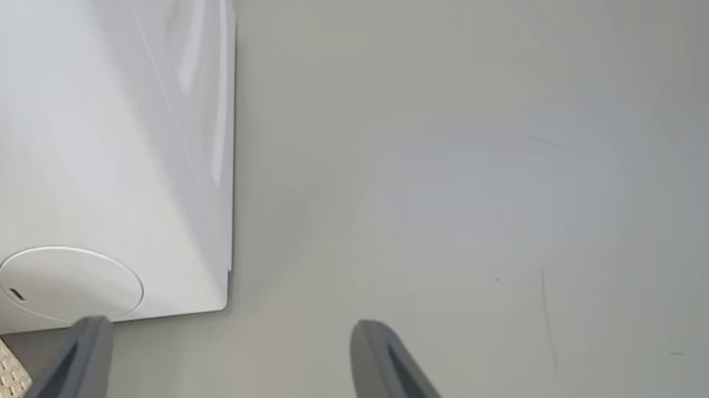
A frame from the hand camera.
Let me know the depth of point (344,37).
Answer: 62.4 centimetres.
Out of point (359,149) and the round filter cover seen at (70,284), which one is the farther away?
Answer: Point (359,149).
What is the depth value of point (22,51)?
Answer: 24.5 centimetres.
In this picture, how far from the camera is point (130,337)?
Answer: 43.1 centimetres.
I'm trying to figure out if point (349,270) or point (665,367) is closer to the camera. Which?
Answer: Point (665,367).
